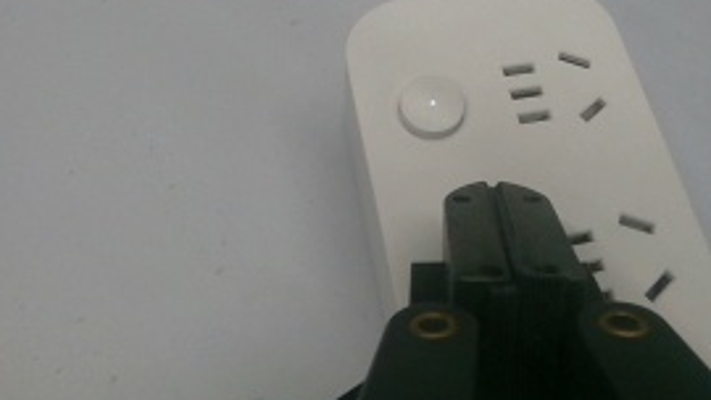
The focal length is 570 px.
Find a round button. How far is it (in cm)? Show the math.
Location: (430, 106)
Endpoints: (398, 107), (464, 107)
Span in pixels = 464 - 398 = 66 px
Real span ~ 1.4 cm
Distance from the camera = focal length * real span / span in pixels = 570 * 1.4 / 66 = 12.1 cm
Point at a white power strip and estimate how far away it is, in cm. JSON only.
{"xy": [504, 143], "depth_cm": 12.4}
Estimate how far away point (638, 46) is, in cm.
17.8
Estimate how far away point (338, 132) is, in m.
0.155
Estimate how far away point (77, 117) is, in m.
0.149
